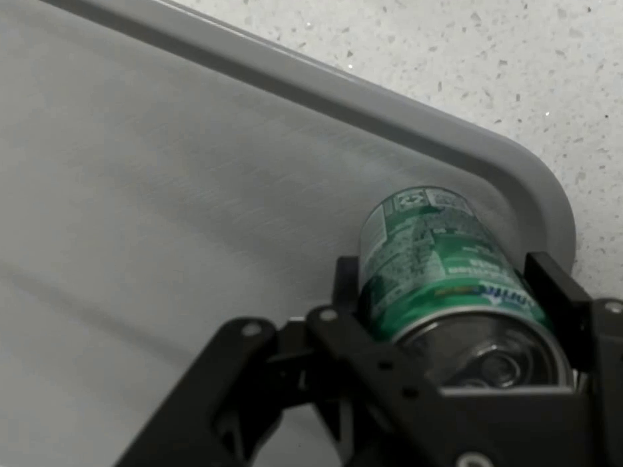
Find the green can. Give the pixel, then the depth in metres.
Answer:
(436, 254), 0.144 metres

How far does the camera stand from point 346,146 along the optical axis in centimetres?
20.8

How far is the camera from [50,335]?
0.266 metres

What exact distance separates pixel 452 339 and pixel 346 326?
1.18 inches

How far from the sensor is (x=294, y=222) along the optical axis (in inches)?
8.85

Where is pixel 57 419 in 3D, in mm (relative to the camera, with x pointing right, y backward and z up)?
(-142, -289, -105)

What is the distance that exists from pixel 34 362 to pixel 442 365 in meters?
0.237

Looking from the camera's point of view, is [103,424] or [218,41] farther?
[103,424]

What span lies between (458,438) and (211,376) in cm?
5.2

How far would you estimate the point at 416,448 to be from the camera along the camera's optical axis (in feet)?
0.234

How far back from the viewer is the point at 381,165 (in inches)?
8.25

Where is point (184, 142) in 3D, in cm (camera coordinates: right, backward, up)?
(-5.5, -21.7, 3.9)

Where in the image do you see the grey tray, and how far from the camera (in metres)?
(122, 148), 0.221 metres

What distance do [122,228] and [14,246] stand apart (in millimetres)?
56

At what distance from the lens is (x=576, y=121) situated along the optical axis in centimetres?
19.5

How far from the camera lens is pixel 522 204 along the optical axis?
0.204 m

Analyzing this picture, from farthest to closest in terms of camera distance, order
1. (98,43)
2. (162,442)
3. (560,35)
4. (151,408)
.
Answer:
(151,408) > (98,43) > (560,35) > (162,442)

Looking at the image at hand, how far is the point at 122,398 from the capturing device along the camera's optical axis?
277 millimetres

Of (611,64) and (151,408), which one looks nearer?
(611,64)
